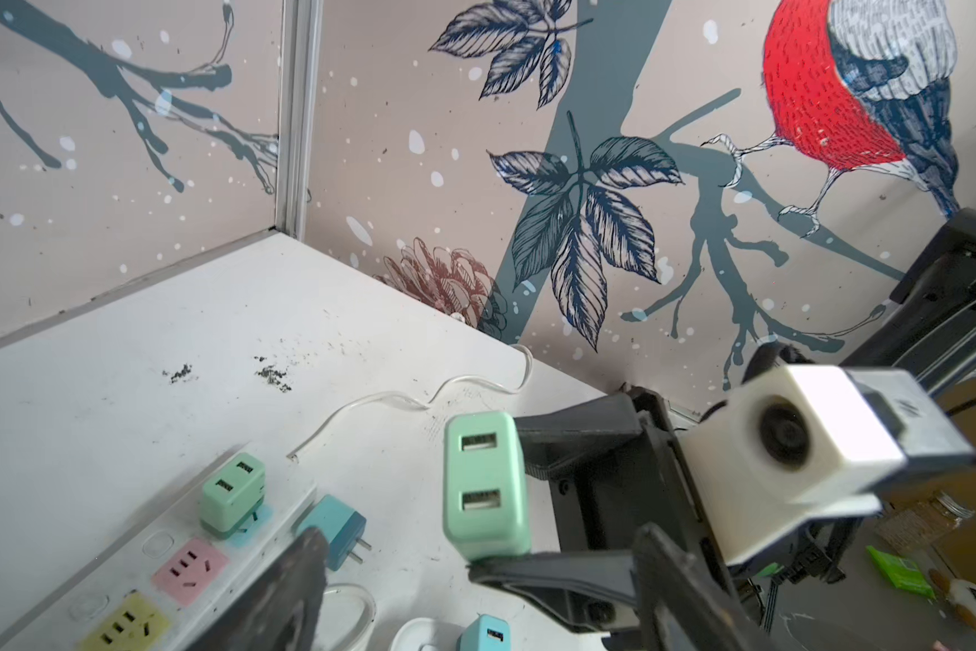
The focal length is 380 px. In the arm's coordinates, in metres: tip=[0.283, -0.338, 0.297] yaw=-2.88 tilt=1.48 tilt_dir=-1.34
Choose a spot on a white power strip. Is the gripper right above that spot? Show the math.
White power strip: at (188, 579)
Spot straight below the gripper: below the image
Offset right in the image ≈ -0.138 m
Offset up in the image ≈ 0.087 m
Image right, in the arm's axes = (cos(yaw), sin(yaw)) = (cos(-2.88), sin(-2.88)) = (-0.966, -0.259)
Image up, in the arm's axes = (-sin(yaw), cos(yaw)) = (0.259, -0.966)
Move = offset right × image right + offset up × image up = -0.138 × (-0.966, -0.259) + 0.087 × (0.259, -0.966) = (0.156, -0.048) m
Goal = tip + move = (0.283, -0.338) + (0.156, -0.048) = (0.439, -0.386) m
Distance to move = √(0.156² + (-0.048)²) = 0.163 m
Lined up (within 0.02 m)? 0.163 ≥ 0.02, so no
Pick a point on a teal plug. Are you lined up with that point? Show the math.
Teal plug: at (340, 530)
Spot straight below the gripper: below the image
Offset right in the image ≈ -0.047 m
Offset up in the image ≈ 0.138 m
Image right, in the arm's axes = (cos(yaw), sin(yaw)) = (cos(-2.88), sin(-2.88)) = (-0.966, -0.259)
Image up, in the arm's axes = (-sin(yaw), cos(yaw)) = (0.259, -0.966)
Move = offset right × image right + offset up × image up = -0.047 × (-0.966, -0.259) + 0.138 × (0.259, -0.966) = (0.081, -0.121) m
Goal = tip + move = (0.283, -0.338) + (0.081, -0.121) = (0.364, -0.459) m
Distance to move = √(0.081² + (-0.121)²) = 0.146 m
Lined up (within 0.02 m)? 0.146 ≥ 0.02, so no
